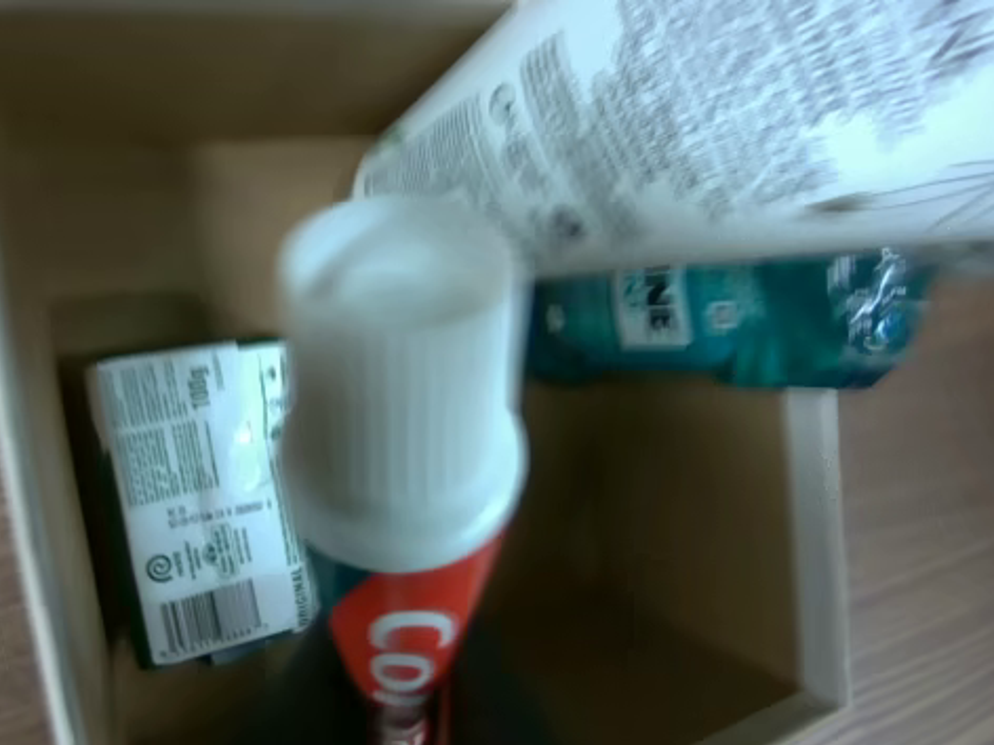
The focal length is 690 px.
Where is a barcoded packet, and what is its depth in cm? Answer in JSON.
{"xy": [194, 506], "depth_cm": 18.6}
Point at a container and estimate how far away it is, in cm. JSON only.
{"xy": [28, 421], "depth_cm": 11.1}
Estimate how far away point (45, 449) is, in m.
0.130
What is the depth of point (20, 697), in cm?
19.8
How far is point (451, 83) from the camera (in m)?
0.143
